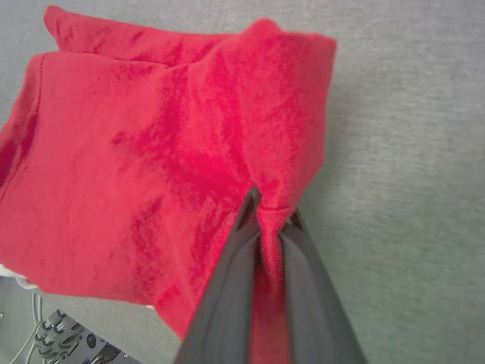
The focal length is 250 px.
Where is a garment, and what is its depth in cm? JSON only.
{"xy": [146, 151], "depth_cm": 13.6}
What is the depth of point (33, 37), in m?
0.23
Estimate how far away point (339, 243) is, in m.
0.11
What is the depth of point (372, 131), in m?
0.11
